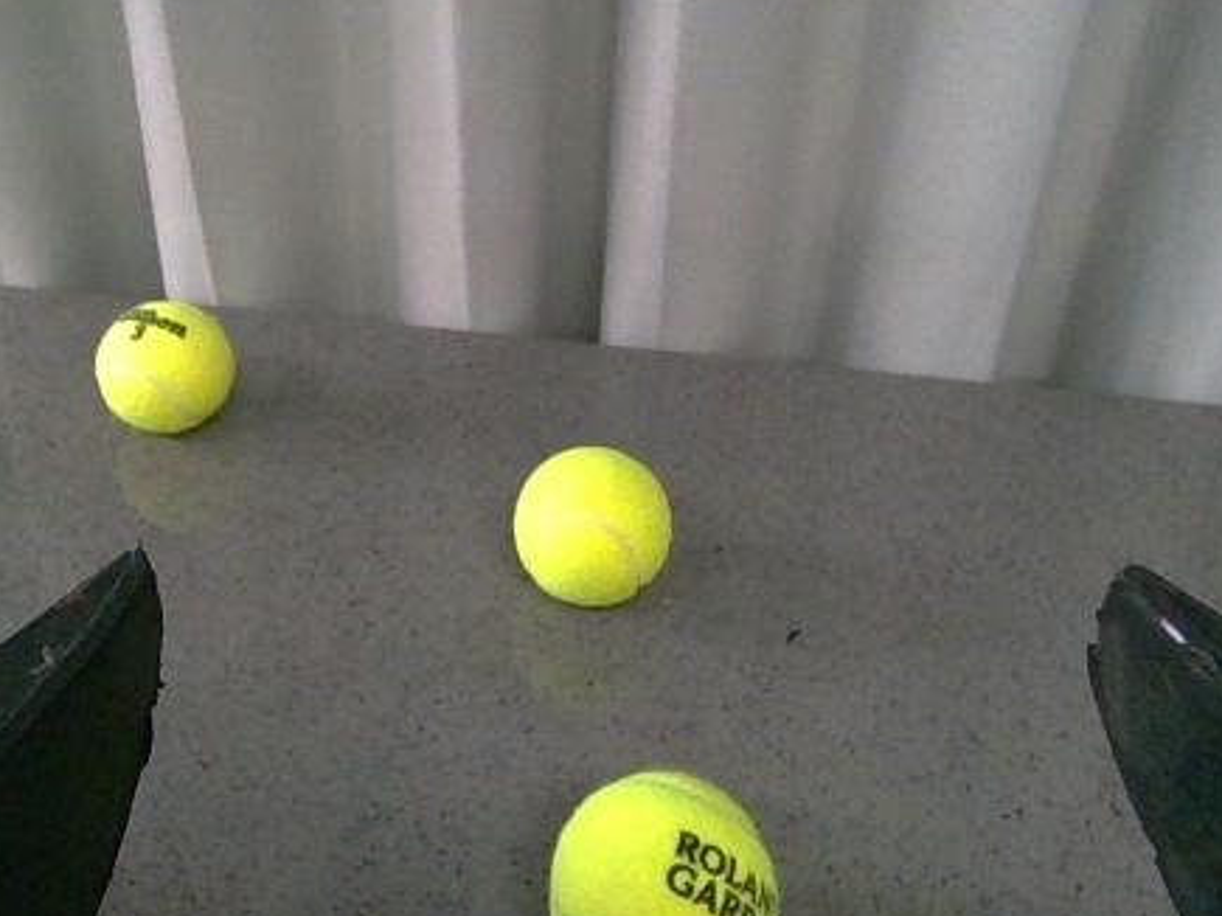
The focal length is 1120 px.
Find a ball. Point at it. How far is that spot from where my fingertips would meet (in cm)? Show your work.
Where the fingertips would meet: pixel (605, 591), depth ≈ 10.0 cm
Ball: pixel (661, 883), depth ≈ 30.0 cm
Forward = object depth − fingertip depth = 30.0 − 10.0 = 20.0 cm
Right of the fingertips ≈ 3.1 cm
Down from the fingertips ≈ 12.4 cm
Total distance = √(forward² + right² + down²) = √(20.0² + 3.1² + 12.4²) = 23.7 cm
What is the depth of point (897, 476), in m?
0.567
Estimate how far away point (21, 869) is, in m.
0.077
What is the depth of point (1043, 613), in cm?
48.3
